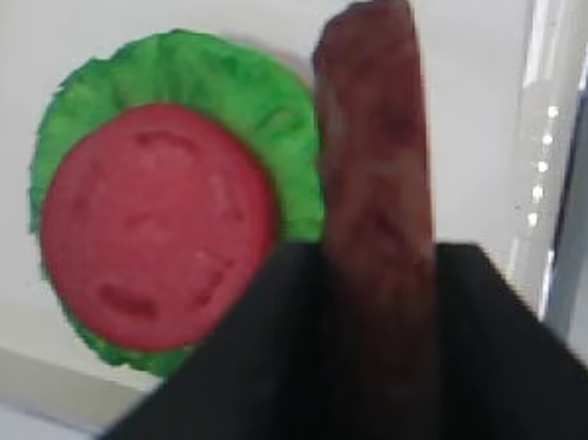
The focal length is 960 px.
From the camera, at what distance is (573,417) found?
0.079 m

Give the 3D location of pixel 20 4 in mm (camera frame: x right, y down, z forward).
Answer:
(-104, -83, 373)

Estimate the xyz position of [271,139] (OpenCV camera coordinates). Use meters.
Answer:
(-0.008, -0.027, 0.320)

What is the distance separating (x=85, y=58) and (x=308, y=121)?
10.2 cm

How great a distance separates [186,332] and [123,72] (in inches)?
3.59

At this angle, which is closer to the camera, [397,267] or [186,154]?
[397,267]

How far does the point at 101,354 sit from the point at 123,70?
0.096m

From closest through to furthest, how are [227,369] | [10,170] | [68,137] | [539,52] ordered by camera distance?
[227,369] → [539,52] → [68,137] → [10,170]

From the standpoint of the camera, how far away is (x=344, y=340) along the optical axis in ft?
0.330

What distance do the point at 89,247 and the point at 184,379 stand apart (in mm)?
254

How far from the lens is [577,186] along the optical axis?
31.3 centimetres

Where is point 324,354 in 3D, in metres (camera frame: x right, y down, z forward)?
(0.003, 0.014, 0.104)

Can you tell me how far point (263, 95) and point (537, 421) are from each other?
25.0 cm

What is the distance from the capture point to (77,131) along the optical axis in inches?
13.57

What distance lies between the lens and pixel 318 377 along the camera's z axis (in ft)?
0.368

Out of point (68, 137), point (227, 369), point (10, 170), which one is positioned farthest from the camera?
point (10, 170)

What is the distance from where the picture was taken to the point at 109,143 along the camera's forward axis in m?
0.332

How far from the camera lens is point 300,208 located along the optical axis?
32.0 cm

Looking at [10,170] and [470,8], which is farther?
[10,170]

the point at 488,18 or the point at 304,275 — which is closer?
the point at 304,275

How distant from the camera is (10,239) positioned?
386 mm

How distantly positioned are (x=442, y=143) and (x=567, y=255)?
0.182 ft

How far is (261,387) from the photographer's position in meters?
0.086
